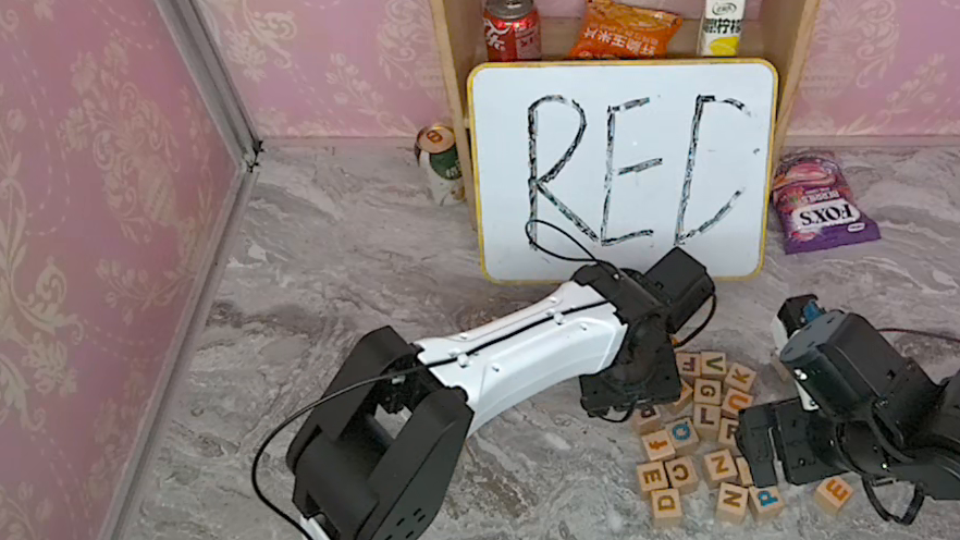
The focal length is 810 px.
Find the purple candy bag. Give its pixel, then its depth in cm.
(817, 207), 110.8 cm
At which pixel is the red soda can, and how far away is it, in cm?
(511, 16), 91.3 cm
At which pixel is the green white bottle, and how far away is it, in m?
(438, 149), 1.074 m
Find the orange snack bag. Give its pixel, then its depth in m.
(607, 28), 0.995 m
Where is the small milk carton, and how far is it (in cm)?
(726, 0), 89.6 cm
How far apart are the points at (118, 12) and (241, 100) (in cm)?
27.4
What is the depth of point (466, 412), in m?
0.499
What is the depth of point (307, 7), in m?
1.081
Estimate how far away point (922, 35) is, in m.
1.108
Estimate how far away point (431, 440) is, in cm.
48.8
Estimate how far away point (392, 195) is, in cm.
117.0
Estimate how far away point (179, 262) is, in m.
1.103
